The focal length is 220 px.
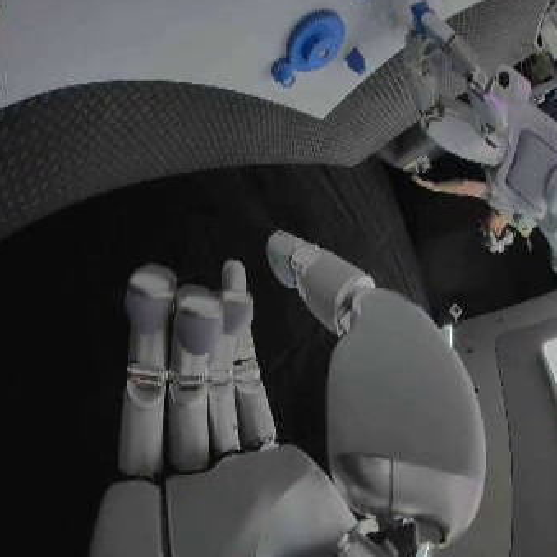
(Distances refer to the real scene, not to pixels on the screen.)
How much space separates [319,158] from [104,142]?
475mm

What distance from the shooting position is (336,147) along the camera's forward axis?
1.688ft

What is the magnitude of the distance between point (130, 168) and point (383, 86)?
402 millimetres

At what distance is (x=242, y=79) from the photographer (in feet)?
0.63

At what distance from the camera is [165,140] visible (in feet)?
0.67

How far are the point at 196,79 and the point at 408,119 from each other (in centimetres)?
61.4

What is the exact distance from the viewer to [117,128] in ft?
0.49

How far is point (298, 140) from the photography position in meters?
0.39

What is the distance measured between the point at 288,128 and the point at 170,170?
0.19 m

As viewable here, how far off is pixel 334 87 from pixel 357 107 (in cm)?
11.5

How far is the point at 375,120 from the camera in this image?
1.490 feet

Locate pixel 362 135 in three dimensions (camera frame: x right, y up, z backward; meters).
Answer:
(0.213, 0.302, -0.516)

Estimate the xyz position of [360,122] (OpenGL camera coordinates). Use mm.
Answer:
(178, 281, -434)

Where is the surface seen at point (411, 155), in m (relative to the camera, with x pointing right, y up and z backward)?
(1.008, 0.791, -1.455)

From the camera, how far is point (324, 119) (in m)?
0.36

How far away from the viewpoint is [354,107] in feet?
1.18

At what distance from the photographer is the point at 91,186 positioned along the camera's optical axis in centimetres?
17.4

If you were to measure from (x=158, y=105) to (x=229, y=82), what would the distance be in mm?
68
